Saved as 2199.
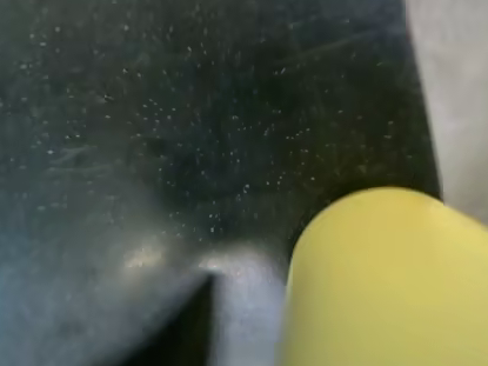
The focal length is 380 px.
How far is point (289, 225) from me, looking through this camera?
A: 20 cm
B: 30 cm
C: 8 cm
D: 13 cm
D
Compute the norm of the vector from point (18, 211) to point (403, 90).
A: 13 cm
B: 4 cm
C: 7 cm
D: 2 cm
A
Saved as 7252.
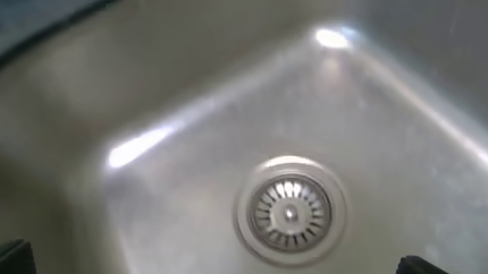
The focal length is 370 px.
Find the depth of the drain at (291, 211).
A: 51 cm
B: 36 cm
B
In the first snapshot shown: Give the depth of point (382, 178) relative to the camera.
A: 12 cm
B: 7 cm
A
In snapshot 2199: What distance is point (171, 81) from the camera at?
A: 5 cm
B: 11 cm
B
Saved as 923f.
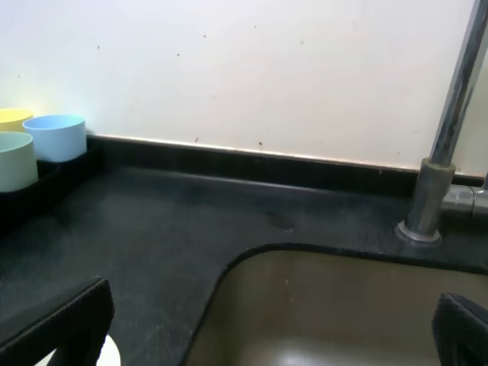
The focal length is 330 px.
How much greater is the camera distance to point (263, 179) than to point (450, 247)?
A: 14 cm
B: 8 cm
A
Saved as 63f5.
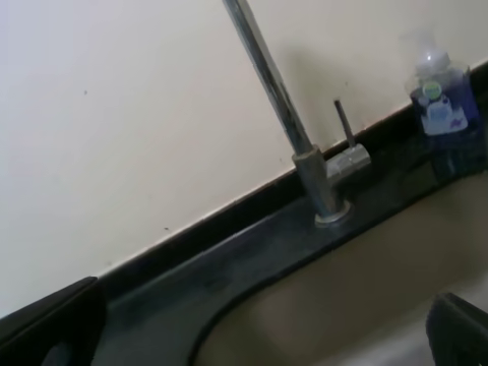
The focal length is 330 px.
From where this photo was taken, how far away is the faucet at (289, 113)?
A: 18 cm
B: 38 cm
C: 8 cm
B
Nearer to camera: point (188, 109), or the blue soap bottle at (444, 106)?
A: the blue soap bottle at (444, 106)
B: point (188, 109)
A
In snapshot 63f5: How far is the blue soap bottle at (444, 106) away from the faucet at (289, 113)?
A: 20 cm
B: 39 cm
A
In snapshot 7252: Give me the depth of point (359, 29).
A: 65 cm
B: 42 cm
B
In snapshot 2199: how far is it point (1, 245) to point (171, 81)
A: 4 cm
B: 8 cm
B
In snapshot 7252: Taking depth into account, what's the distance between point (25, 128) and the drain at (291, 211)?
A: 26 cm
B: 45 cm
A
